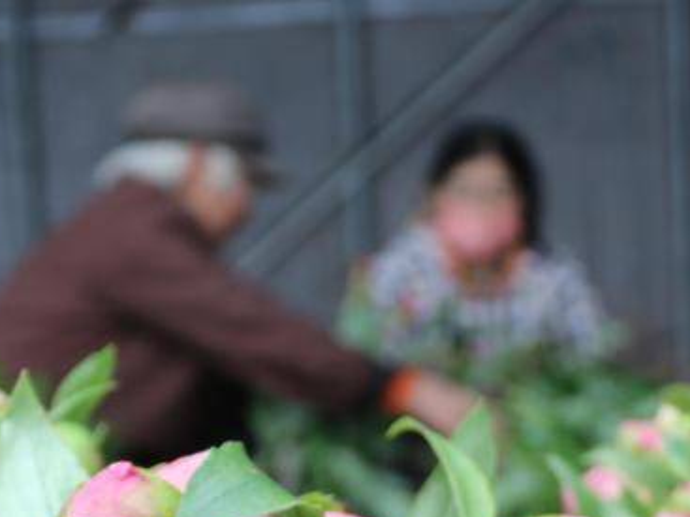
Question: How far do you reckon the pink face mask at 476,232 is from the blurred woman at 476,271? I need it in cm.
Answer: 6.6 centimeters.

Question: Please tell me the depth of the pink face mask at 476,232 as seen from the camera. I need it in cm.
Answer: 445.7 centimeters.

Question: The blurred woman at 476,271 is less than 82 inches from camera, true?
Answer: No.

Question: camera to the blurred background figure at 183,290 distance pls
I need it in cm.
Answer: 346.7 centimeters.

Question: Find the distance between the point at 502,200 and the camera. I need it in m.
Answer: 4.457 meters.

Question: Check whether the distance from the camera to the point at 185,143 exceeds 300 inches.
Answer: No.

